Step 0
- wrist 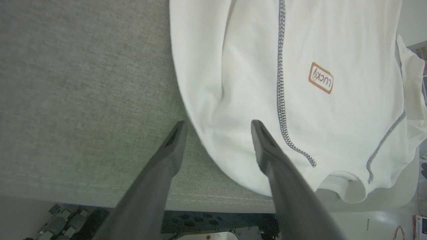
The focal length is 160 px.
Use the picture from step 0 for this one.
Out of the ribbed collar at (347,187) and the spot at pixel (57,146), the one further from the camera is the ribbed collar at (347,187).
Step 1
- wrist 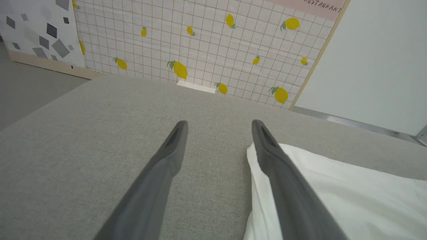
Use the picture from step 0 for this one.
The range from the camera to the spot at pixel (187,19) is 123 mm.
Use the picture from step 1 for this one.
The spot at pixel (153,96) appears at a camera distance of 368 mm.
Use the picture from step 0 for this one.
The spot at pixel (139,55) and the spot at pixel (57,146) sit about 80 mm from each other.
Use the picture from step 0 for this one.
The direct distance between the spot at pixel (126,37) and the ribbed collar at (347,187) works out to 328 mm.
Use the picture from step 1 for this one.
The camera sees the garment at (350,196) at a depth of 225 mm.
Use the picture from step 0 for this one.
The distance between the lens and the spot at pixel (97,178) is 113 mm.
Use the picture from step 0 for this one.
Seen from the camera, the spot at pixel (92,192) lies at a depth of 112 mm.
